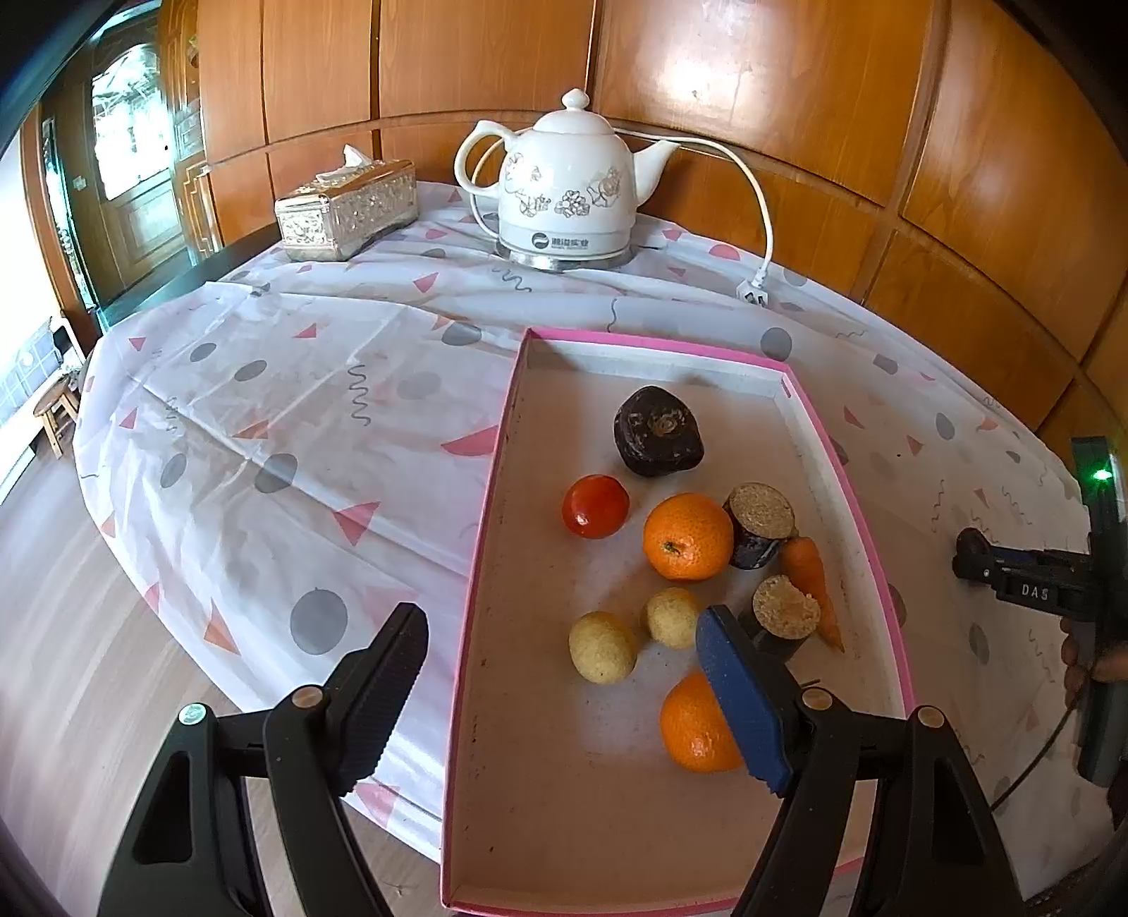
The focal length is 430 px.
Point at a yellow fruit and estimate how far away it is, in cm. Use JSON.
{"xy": [601, 645], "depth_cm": 15.0}
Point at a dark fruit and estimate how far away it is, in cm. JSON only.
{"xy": [656, 428], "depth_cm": 22.0}
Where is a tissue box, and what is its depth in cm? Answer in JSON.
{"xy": [335, 214], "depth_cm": 37.8}
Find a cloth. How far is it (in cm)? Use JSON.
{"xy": [283, 441], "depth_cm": 23.2}
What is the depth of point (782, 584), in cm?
16.8
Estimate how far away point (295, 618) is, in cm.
16.7
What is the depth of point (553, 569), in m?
0.192
